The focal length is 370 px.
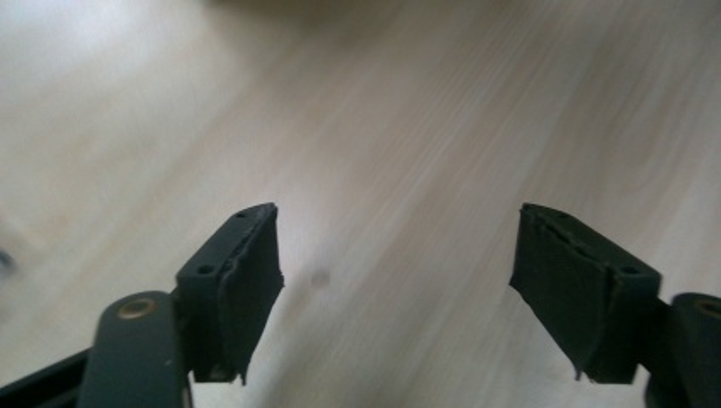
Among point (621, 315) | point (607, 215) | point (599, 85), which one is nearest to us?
point (621, 315)

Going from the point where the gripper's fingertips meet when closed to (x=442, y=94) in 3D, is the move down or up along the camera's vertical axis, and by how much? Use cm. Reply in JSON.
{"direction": "up", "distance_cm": 5.8}

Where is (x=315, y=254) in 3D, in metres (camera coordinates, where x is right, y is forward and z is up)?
(-0.017, 0.135, -0.018)

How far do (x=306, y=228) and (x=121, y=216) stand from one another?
6.8cm

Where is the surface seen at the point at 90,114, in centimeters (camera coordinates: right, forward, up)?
(-11.1, 15.1, 3.7)

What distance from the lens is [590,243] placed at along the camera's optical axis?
3.00 inches

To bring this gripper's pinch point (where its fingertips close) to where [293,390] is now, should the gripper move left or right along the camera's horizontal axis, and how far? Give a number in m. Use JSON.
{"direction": "left", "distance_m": 0.031}

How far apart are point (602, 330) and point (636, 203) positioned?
113 mm

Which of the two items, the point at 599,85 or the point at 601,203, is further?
the point at 599,85

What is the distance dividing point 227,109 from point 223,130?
0.01 metres

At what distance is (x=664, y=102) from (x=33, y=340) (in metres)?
0.27

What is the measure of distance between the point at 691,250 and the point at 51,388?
200 mm

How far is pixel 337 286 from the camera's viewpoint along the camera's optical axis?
0.429ft

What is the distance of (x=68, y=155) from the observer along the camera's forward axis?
143 millimetres

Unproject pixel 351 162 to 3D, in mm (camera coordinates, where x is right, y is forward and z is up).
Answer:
(-4, 150, 17)

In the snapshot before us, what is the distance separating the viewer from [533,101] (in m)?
0.17

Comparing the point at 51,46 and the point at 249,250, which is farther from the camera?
the point at 51,46

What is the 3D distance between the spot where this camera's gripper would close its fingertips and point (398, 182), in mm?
39

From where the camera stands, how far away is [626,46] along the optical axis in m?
0.19

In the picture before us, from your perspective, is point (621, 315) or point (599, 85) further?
point (599, 85)

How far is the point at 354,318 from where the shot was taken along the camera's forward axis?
127mm

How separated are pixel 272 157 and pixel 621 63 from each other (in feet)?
0.58

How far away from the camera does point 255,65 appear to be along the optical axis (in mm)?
167

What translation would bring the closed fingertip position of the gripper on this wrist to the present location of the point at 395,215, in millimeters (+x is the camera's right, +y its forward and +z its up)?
(4, 29, 3)

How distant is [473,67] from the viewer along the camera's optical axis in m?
0.18

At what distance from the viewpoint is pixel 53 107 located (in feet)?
0.50

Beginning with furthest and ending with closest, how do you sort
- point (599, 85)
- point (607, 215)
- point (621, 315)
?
point (599, 85) → point (607, 215) → point (621, 315)
